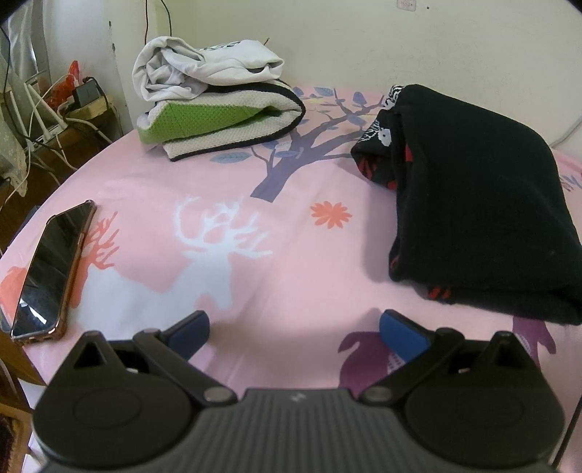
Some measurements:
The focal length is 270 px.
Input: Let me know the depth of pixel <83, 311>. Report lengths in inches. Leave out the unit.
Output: 6.1
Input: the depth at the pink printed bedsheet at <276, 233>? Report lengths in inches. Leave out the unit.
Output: 7.8
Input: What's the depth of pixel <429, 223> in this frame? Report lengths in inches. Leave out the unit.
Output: 5.9
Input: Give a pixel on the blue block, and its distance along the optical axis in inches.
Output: not in frame
